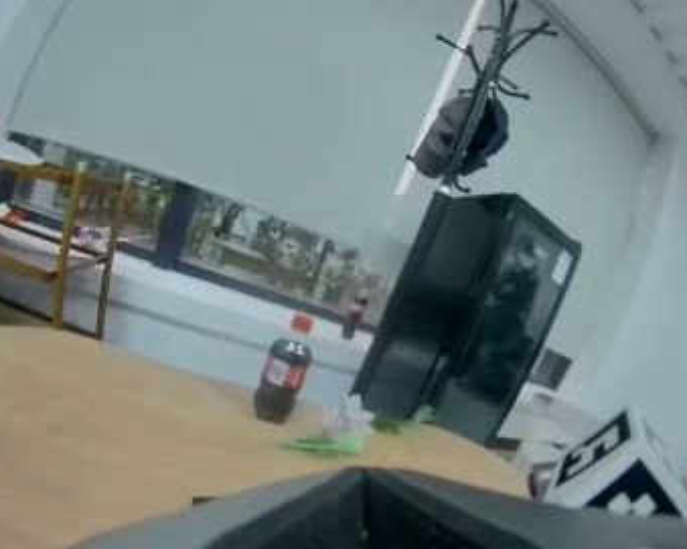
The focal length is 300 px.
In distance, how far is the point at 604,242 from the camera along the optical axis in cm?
170.3

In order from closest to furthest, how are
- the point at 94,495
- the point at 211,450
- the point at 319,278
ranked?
the point at 94,495 < the point at 211,450 < the point at 319,278

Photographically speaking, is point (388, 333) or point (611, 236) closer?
point (388, 333)

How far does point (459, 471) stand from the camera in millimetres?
436

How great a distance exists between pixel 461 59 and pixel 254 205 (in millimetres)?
1193

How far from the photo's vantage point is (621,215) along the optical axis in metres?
1.714

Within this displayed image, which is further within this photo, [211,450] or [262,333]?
[262,333]

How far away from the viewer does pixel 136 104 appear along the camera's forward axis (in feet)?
3.338

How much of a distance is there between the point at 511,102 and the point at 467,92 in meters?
0.700

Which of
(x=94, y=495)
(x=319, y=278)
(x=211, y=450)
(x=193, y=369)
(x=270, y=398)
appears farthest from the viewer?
(x=319, y=278)

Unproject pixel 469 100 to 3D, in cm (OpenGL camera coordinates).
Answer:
(37.4, 53.8, -84.3)

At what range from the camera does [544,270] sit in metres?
0.862

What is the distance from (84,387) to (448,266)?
95.2cm

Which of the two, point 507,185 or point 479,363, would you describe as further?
point 507,185

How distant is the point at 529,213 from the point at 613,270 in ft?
5.529

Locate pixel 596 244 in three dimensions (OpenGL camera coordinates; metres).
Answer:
(1.664, 0.249, -1.684)

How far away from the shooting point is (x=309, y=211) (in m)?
1.250

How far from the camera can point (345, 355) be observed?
1.184m

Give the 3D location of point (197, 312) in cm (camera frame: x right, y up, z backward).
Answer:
(-51.5, -12.7, -101.0)

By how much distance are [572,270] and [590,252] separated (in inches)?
45.07

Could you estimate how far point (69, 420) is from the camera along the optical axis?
0.239 meters

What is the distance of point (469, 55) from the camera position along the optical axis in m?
0.751

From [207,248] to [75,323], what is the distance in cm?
61.0
